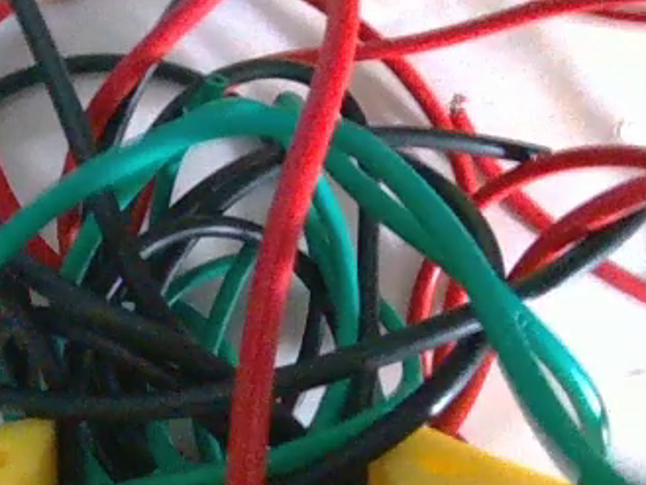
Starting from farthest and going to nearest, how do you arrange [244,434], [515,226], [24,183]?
1. [515,226]
2. [24,183]
3. [244,434]

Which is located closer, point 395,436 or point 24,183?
point 395,436

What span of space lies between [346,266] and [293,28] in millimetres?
55

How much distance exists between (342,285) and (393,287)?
2.9 centimetres

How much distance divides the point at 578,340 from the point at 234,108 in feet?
0.276

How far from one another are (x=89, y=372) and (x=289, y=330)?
4.4 centimetres

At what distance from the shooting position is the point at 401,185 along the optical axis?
82 mm

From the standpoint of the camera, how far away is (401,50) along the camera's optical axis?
0.467ft

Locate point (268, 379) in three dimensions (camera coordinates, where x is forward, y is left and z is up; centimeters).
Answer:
(6.7, 0.5, -1.2)

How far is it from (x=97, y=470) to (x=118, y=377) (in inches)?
0.43

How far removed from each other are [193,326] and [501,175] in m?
0.059

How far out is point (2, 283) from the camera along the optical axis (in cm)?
8.6

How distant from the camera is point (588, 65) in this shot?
0.154 meters

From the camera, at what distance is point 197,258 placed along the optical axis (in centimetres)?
12.0

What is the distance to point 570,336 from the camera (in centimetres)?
14.1

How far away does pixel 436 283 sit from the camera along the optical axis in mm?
136

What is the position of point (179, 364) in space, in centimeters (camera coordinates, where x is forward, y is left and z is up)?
(8.4, 1.6, -1.3)

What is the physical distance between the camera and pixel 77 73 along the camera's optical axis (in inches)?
5.05

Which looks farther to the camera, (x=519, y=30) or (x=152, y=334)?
(x=519, y=30)

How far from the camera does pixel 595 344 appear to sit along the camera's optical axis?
14.2 centimetres

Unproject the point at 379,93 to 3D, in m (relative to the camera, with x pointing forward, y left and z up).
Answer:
(0.142, -0.010, 0.027)

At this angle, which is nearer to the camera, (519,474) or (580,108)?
(519,474)

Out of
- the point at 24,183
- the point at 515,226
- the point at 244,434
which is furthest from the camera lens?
the point at 515,226
